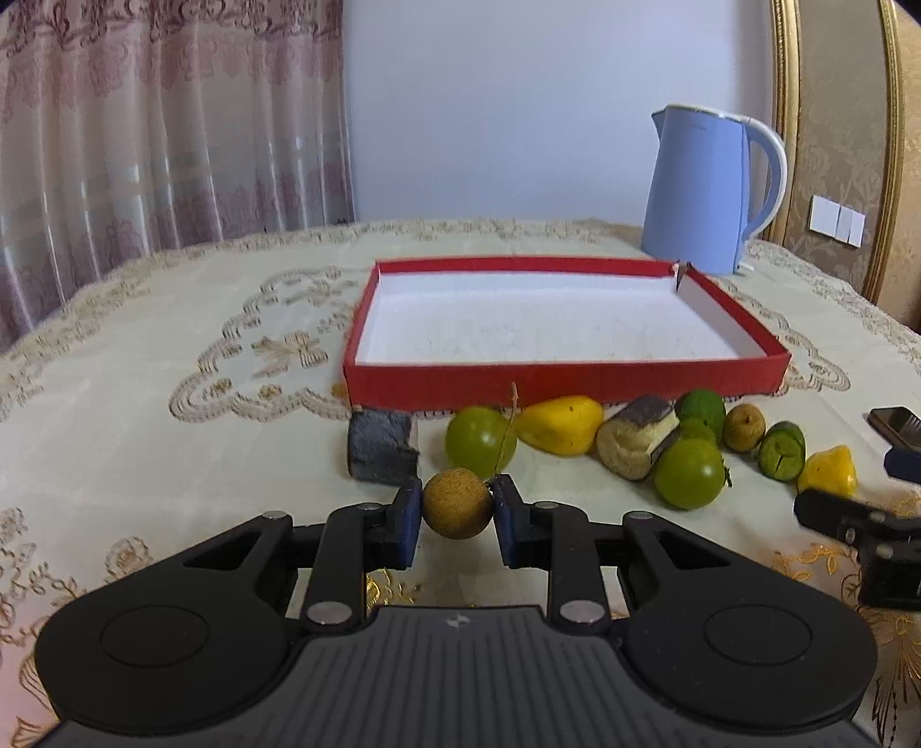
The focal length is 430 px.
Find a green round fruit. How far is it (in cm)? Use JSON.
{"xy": [480, 435], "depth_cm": 19.8}
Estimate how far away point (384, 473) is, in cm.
19.5
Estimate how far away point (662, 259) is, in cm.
53.5
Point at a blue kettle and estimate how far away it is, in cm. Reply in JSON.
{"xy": [711, 186], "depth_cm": 45.4}
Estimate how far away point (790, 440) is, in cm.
18.7
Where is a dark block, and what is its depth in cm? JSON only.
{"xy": [381, 450], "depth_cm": 19.1}
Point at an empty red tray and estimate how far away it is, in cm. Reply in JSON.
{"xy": [564, 378], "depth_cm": 24.1}
